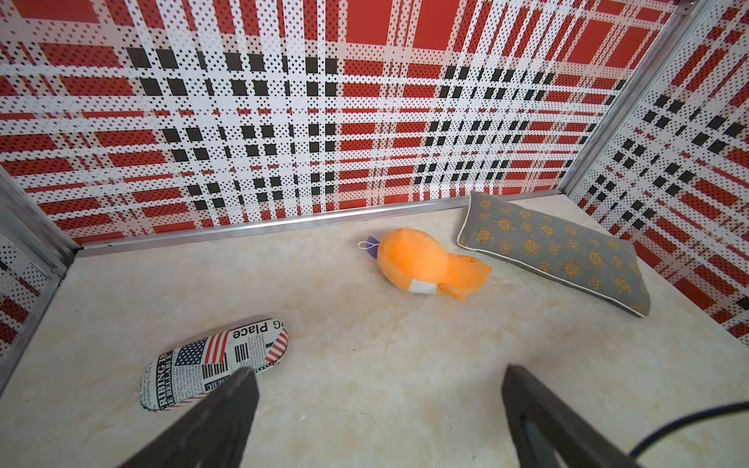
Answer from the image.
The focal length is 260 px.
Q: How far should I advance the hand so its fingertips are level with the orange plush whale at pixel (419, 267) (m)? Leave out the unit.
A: 0.281
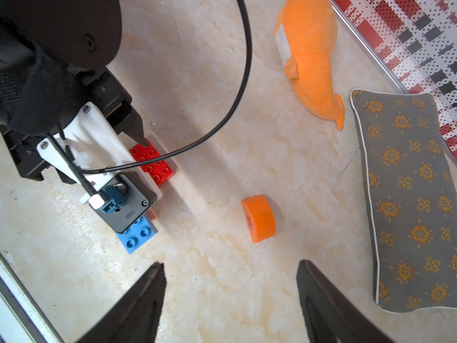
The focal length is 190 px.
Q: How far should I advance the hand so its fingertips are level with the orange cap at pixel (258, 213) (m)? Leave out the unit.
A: 0.162
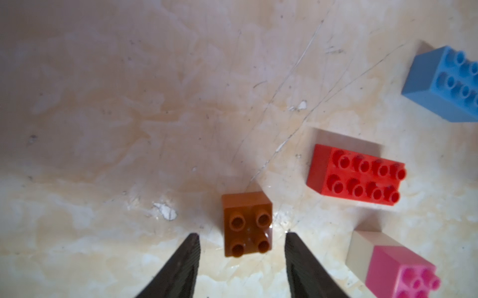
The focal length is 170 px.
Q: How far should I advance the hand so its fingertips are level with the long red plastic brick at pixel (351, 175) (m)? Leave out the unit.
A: 0.033
